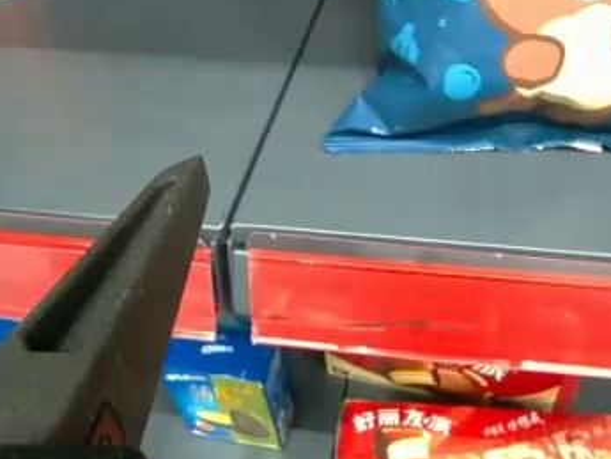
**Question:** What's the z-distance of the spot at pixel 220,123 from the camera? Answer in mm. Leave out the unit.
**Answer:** 295

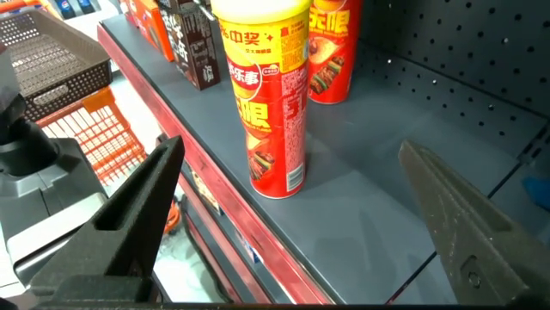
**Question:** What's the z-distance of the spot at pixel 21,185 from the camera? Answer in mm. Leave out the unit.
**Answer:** 490

